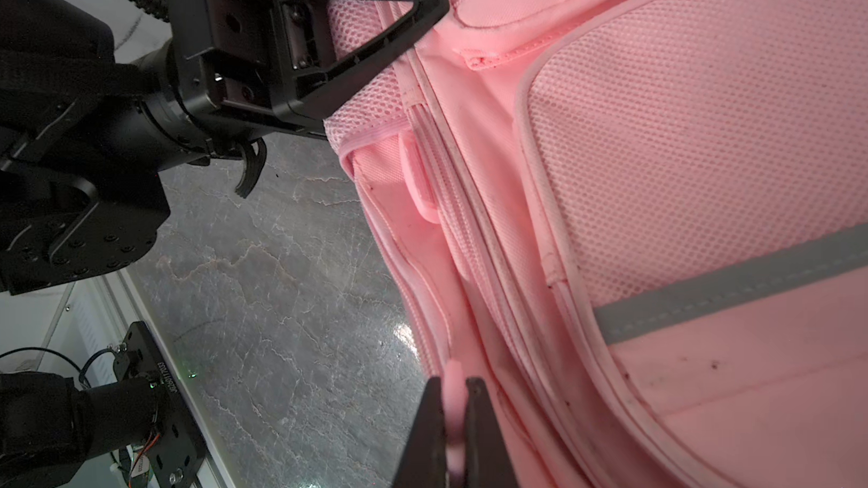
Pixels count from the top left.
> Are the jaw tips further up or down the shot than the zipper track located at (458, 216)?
Down
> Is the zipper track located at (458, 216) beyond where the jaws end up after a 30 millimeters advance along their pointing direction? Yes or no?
Yes
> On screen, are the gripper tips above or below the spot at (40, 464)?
Above
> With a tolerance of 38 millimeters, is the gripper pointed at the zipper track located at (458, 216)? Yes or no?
Yes
